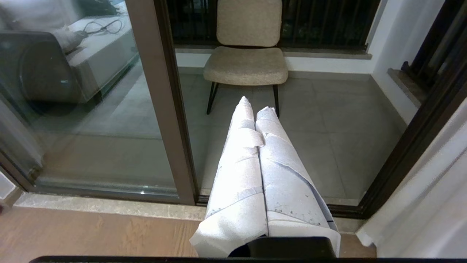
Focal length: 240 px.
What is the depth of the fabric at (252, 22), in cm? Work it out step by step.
Physical span ≈ 52.7 cm
Endpoints: (217, 22), (280, 23)
Span in the image = √((280 − 217)² + (23 − 22)²) = 63 px
Depth = focal length × physical span / span in the image = 240 × 52.7 / 63 = 200.8 cm
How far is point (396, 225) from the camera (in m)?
1.038
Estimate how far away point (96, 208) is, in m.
1.319
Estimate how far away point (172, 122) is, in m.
0.938
